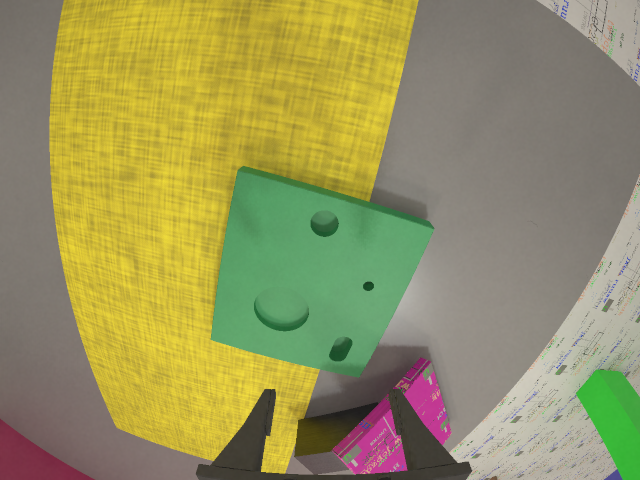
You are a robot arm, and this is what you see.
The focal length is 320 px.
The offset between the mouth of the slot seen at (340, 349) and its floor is 1cm.
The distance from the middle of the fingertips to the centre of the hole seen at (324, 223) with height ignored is 6cm.
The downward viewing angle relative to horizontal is 66°.
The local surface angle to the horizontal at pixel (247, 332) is 0°.
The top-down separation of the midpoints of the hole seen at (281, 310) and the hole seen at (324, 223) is 7cm.
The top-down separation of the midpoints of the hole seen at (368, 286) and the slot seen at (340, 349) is 6cm.
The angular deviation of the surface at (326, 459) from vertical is 90°.
